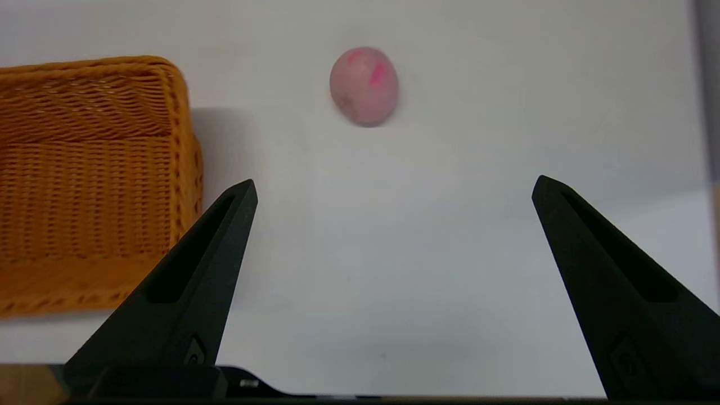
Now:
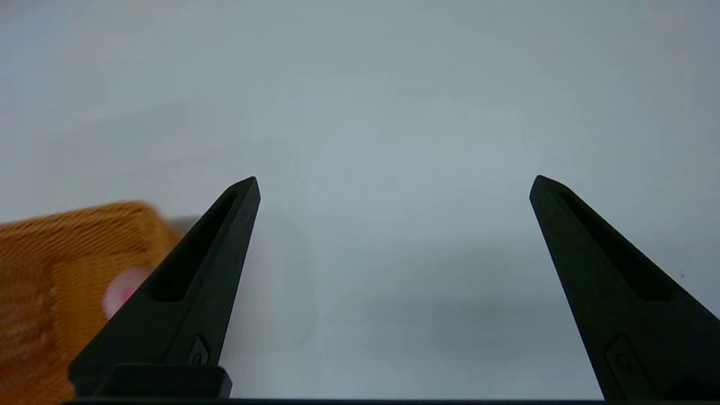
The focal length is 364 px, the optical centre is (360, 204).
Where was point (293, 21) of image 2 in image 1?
out of view
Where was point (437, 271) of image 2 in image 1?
[418, 171]
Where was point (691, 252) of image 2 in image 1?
[603, 161]
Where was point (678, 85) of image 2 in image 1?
[598, 44]
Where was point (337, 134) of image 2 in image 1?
[333, 47]
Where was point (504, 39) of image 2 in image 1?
out of view
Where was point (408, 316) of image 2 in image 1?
[390, 209]
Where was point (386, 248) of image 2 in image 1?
[373, 150]
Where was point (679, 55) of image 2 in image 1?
[599, 23]
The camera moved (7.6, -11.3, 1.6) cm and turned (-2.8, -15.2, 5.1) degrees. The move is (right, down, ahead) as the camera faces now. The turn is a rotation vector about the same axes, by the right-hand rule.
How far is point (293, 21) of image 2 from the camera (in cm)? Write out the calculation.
Match in image 1: out of view, so can't triangulate
Estimated depth ~ 36.3 cm
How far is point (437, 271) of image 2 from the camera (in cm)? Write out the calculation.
Match in image 1: (418, 171)
Lens distortion: small
With the camera's turn undone = (418, 171) rotated by (2.8, 15.2, -5.1) degrees = (520, 139)
Parallax in y = 139 - 271 = -132 px
Pixels from centre = 139 - 204 = -65 px
Depth = (focal length * move down - pixels from centre * move ahead) / parallax = (364 * (-11.3) - (-65) * 1.6) / (-132) = (-4113.2 - (-104)) / (-132) = -4009.2 / (-132) = 30.4 cm
